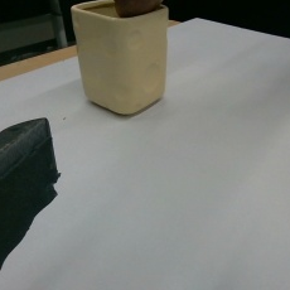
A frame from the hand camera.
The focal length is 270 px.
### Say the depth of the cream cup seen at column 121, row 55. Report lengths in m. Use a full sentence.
The camera is separated from the cream cup seen at column 121, row 55 by 0.27 meters.

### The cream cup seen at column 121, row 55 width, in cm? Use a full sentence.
Side to side, the width of the cream cup seen at column 121, row 55 is about 10 centimeters.

